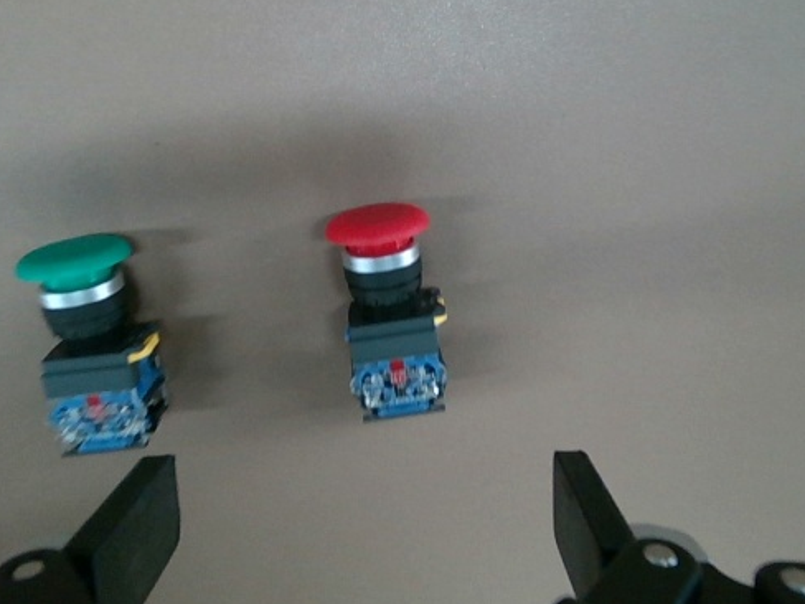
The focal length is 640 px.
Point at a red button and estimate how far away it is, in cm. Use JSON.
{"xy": [373, 230], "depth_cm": 22.8}
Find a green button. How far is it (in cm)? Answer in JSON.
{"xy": [80, 263], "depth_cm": 22.7}
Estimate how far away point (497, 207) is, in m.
0.257
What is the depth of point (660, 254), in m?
0.266
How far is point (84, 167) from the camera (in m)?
0.242
